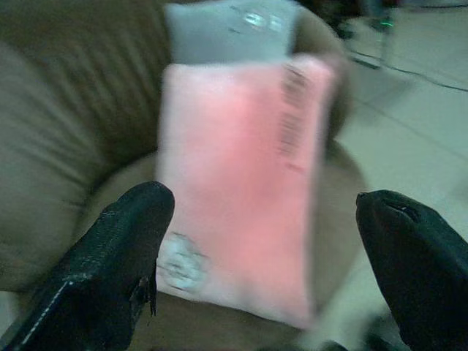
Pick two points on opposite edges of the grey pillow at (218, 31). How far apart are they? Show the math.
True size ≈ 24.9 cm
Opposite edges: (170, 33), (294, 28)
Size in pixels = √((294 − 170)² + (33 − 28)²) = 124 px
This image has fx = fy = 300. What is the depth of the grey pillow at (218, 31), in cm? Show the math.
Depth = focal length × true size / size in pixels = 300 × 24.9 / 124 = 60.2 cm
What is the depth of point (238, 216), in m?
0.434
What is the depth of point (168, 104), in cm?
48.1
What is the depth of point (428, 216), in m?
0.078
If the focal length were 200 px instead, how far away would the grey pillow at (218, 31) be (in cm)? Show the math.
Depth = focal length × true size / size in pixels = 200 × 24.9 / 124 = 40.2 cm
